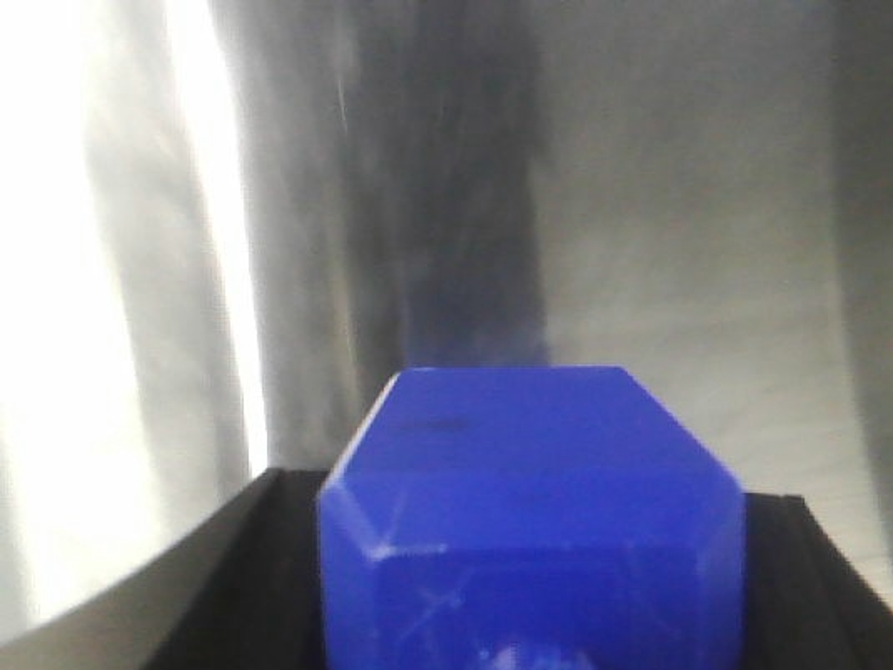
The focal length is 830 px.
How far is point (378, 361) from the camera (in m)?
0.20
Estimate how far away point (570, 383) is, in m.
0.13
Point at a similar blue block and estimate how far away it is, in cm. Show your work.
Position in the image: (531, 538)
Edge pixels: (324, 584), (741, 584)
Size in pixels = 741 − 324 = 417 px
Actual size ≈ 4.1 cm
Depth = focal length × actual size ÷ size in pixels = 830 × 4.1 ÷ 417 = 8.2 cm
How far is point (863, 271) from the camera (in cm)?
21.2
